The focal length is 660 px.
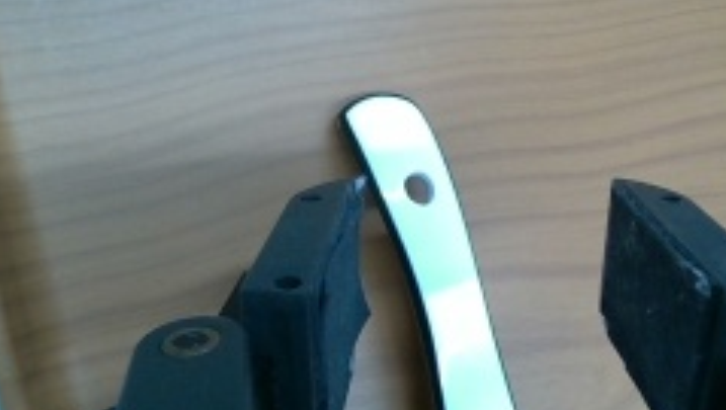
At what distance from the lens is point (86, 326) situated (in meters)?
0.105

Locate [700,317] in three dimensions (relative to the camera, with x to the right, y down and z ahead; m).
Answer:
(0.040, 0.013, 0.074)

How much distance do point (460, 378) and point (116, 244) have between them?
0.204ft

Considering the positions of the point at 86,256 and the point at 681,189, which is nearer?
the point at 86,256

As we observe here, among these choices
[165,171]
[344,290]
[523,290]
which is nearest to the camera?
[344,290]

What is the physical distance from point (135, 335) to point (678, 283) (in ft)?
0.266

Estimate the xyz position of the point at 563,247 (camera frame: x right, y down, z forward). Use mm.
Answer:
(46, 10, 148)

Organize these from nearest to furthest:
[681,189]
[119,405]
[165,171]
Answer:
[119,405], [165,171], [681,189]

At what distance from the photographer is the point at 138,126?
110 millimetres

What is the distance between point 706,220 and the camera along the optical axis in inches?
3.51

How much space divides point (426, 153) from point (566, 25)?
58 millimetres

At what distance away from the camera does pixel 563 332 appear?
0.479 ft

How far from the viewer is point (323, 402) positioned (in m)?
0.080

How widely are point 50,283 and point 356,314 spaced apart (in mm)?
46

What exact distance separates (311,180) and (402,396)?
45 mm

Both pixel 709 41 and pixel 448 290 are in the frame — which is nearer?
pixel 448 290

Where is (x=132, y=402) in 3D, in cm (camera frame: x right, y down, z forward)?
(-2.2, 1.9, 6.5)

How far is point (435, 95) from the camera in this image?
0.136 metres

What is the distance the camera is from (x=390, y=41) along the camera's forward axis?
132 mm

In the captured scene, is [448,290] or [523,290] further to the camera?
[523,290]

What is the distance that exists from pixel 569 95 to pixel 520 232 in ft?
0.119

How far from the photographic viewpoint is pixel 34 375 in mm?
99

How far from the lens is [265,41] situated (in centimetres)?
12.1
